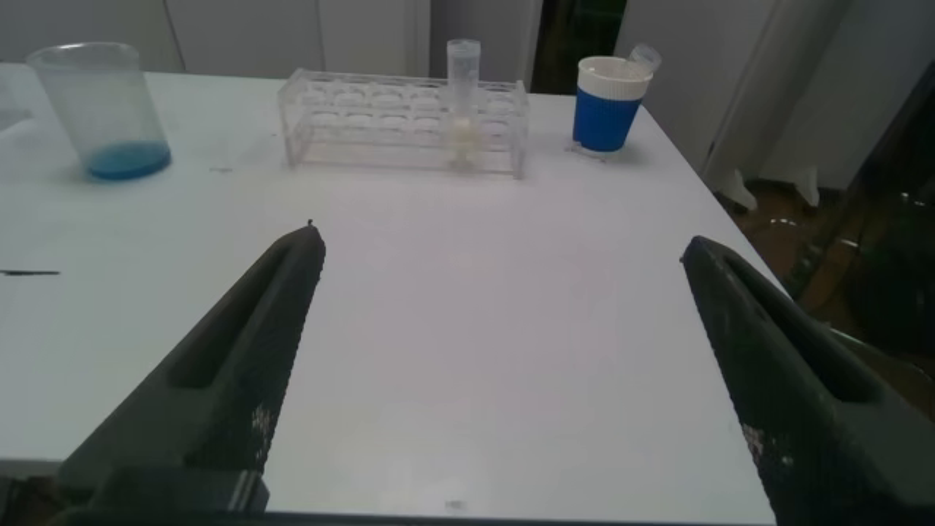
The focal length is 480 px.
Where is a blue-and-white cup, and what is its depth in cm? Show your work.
Position in the image: (615, 78)
Edge pixels: (608, 150), (616, 57)
Size in the image = √((616 − 608)² + (150 − 57)²) = 93 px
Real size ≈ 10.0 cm
Depth = focal length × real size / size in the image = 480 × 10.0 / 93 = 51.6 cm
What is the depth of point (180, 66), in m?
1.339
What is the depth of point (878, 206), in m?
1.414
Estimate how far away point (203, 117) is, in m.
0.557
